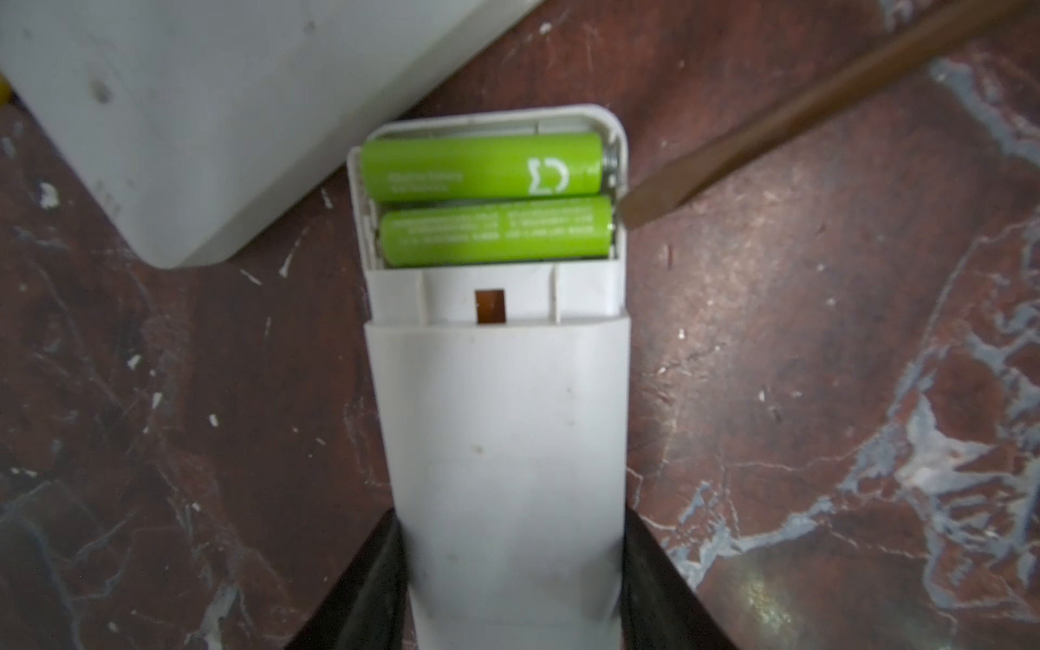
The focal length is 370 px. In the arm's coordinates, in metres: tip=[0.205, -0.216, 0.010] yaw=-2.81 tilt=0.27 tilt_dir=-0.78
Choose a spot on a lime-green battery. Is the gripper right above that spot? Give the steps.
Lime-green battery: pixel (550, 228)
Where the gripper would land: (515, 534)
Error right in the picture ≈ 0.009 m
Error up in the picture ≈ 0.071 m
Picture right, in the arm's axes = (cos(yaw), sin(yaw)) = (cos(-2.81), sin(-2.81)) = (-0.946, -0.326)
Picture up, in the arm's axes = (-sin(yaw), cos(yaw)) = (0.326, -0.946)
Move = error right × picture right + error up × picture up = 0.009 × (-0.946, -0.326) + 0.071 × (0.326, -0.946) = (0.015, -0.070) m
Goal = tip + move = (0.205, -0.216) + (0.015, -0.070) = (0.220, -0.286) m
Length of the move = √(0.015² + (-0.070)²) = 0.072 m
Lined up (within 0.02 m)? 0.072 ≥ 0.02, so no
